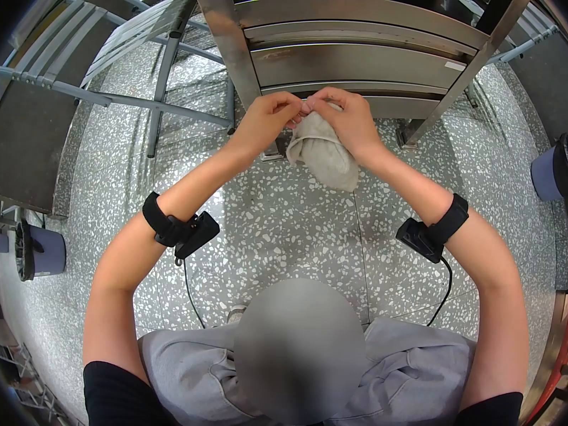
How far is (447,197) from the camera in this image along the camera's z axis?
18.6 centimetres

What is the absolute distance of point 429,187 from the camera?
196mm

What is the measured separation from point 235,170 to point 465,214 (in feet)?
0.815

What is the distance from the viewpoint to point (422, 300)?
48.4cm

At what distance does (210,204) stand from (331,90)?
454 millimetres

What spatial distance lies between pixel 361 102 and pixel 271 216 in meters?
0.387

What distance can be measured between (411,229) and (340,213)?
12.10 inches

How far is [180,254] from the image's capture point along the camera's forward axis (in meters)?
0.268

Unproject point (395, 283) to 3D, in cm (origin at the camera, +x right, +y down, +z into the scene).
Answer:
(29.5, 18.6, 50.3)

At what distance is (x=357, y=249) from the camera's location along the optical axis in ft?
1.733

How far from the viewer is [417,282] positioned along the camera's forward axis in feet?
1.625

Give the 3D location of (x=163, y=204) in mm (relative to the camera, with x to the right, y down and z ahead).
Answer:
(-129, -9, 208)

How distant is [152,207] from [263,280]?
39.0 centimetres

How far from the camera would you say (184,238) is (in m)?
0.242

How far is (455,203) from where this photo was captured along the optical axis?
173 mm

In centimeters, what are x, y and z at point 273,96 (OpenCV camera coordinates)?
(-1.4, -14.1, 23.7)

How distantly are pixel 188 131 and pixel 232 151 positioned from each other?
1.756ft

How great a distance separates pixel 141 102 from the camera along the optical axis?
432mm
